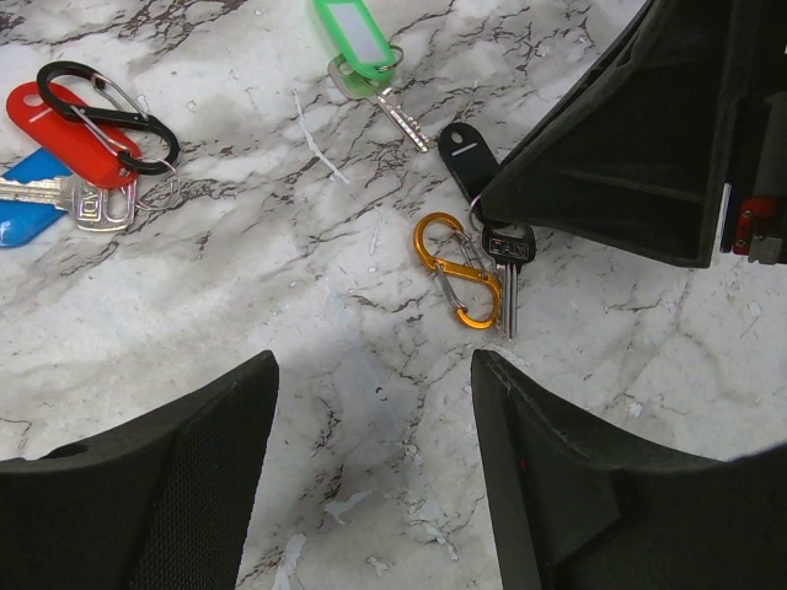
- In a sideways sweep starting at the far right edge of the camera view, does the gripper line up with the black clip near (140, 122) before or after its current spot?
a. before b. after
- b
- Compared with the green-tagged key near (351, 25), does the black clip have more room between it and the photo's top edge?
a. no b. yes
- b
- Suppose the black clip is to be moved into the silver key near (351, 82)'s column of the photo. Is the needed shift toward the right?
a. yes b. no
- a
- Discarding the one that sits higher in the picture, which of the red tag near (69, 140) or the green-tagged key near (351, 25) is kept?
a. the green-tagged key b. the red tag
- b
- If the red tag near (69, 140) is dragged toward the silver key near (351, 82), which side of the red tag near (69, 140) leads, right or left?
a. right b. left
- a
